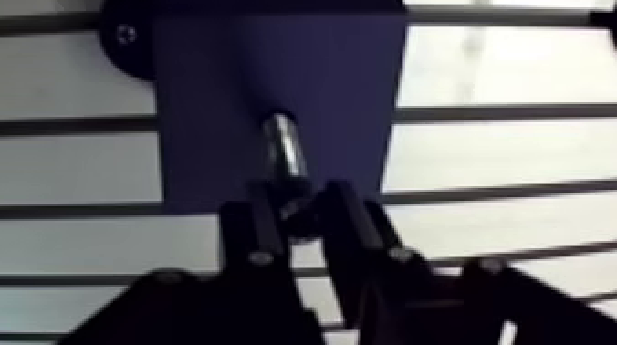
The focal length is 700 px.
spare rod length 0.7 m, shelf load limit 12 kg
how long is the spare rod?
The spare rod is 0.7 m long.
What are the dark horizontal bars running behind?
Behind the dark blue block
i need the depth for the spot at pixel <72, 283>
Give it in centimeters. Return JSON.
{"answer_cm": 35.0}
Okay, the spot at pixel <455, 157> versus the dark blue square block at pixel <267, 10>: which one's closer to the camera? Return JSON.
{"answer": "dark blue square block at pixel <267, 10>"}
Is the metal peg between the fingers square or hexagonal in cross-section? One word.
Round
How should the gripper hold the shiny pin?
Close both fingers evenly on its sides
Distance between the spot at pixel <72, 283> and the dark blue square block at pixel <267, 10> please
Give it in centimeters. Return JSON.
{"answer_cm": 21.9}
If you stretched a string from the spot at pixel <455, 157> straight to the spot at pixel <4, 190>, how long would it be (centimeters)? Return JSON.
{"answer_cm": 21.3}
